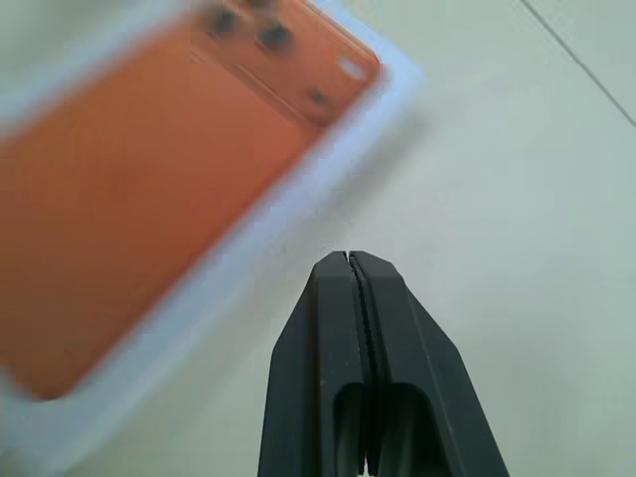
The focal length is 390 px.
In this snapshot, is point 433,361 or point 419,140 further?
point 419,140

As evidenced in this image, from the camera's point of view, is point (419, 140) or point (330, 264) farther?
point (419, 140)

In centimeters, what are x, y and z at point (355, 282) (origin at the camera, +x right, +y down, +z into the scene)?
(0.9, 0.9, 7.9)

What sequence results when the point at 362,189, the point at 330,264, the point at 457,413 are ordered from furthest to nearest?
the point at 362,189 > the point at 330,264 > the point at 457,413

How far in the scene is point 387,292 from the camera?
0.073 m

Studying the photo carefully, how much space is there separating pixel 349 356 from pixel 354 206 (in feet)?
0.409

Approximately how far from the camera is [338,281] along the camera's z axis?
0.252 feet

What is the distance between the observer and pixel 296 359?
2.56 inches

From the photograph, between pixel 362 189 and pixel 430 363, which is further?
pixel 362 189

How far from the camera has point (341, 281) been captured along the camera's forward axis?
0.077 meters

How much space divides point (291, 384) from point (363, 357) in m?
0.012

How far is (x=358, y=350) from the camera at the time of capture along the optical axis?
6.3cm

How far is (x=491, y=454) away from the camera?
0.174 feet

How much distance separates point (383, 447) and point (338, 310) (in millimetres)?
23

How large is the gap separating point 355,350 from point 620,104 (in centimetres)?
26.4

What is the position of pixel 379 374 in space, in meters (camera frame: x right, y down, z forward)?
(0.010, 0.021, 0.061)

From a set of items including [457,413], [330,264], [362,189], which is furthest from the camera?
[362,189]

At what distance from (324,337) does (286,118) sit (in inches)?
4.66

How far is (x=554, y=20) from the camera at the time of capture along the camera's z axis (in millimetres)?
243

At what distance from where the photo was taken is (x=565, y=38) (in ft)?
0.787

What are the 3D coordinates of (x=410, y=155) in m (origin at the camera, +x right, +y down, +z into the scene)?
(0.048, -0.041, 0.193)

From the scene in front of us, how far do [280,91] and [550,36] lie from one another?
0.186m

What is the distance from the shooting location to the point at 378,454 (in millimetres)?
65
